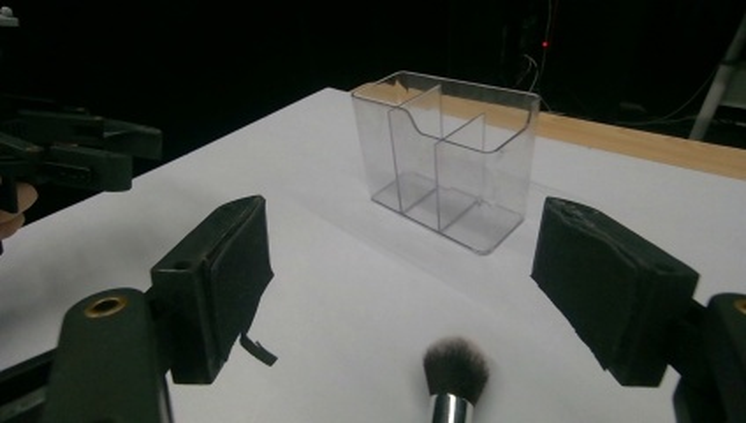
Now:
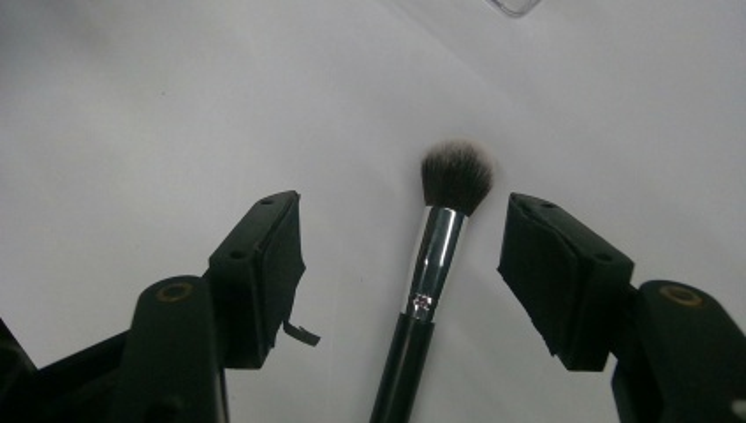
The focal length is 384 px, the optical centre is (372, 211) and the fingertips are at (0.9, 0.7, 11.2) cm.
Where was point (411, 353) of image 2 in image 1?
out of view
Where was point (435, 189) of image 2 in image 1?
[437, 378]
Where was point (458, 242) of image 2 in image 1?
out of view
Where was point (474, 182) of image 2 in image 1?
[469, 366]
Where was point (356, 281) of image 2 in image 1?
out of view
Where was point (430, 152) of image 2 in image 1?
[428, 348]
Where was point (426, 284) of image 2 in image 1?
out of view
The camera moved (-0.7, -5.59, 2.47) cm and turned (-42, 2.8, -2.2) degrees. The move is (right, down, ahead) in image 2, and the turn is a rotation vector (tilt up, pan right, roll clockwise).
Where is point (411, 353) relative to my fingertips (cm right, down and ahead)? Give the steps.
Same point in image 1: out of view, so can't triangulate
Depth ≈ 16.4 cm
Right of the camera = (x - centre x) × depth / focal length = (411 - 372) × 16.4 / 384 = 1.7 cm
Down from the camera = (y - centre y) × depth / focal length = (353 - 211) × 16.4 / 384 = 6.1 cm
From the fingertips = (right, down, depth) - fingertips = (1.7, 6.1, 16.4) - (0.9, 0.7, 11.2) = (0.8, 5.4, 5.2) cm
Is that point where the fingertips would close? no
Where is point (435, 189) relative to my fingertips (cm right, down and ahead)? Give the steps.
Same point in image 1: (437, 378)
Lens distortion: small
With the camera's turn undone = (437, 378) rotated by (42, -2.8, 2.2) degrees = (414, 84)
Shift in y = 84 - 189 = -105 px
Pixels from centre = 84 - 211 = -127 px
Depth = (focal length × move down - pixels from centre × move ahead) / shift = (384 × (-5.59) - (-127) × 2.47) / (-105) = (-2146.56 - (-313.69)) / (-105) = -1832.87 / (-105) = 17.5 cm
Right of the camera = (x - centre x) × depth / focal length = (435 - 372) × 17.5 / 384 = 2.9 cm
Down from the camera = (y - centre y) × depth / focal length = (189 - 211) × 17.5 / 384 = -1.0 cm
From the fingertips = (right, down, depth) - fingertips = (2.9, -1.0, 17.5) - (0.9, 0.7, 11.2) = (2.0, -1.7, 6.3) cm
Is that point where the fingertips would close? no
